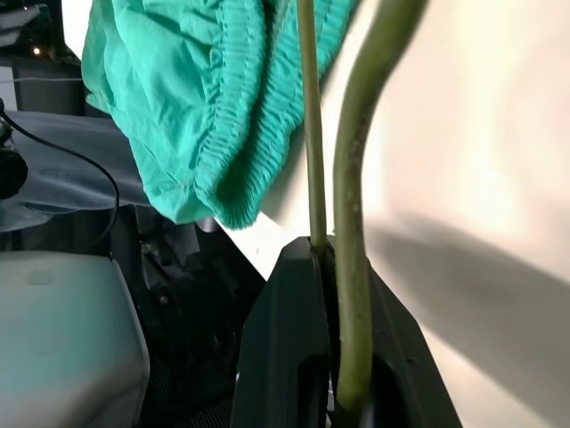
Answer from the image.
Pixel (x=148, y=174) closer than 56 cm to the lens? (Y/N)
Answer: Y
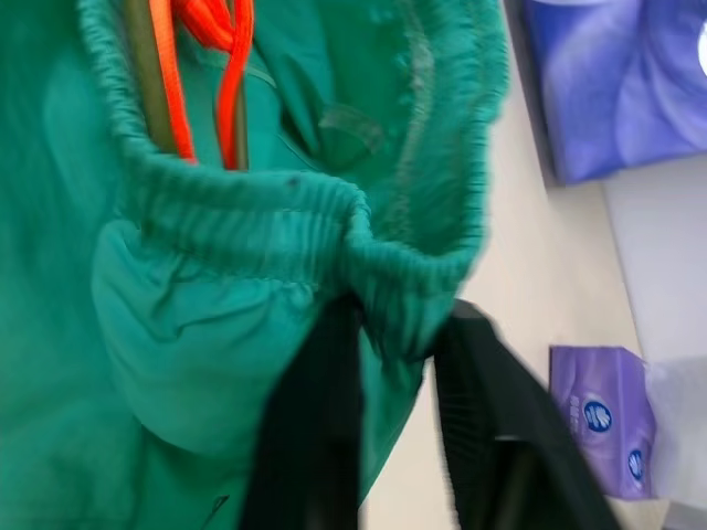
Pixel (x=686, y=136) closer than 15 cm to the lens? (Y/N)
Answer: N
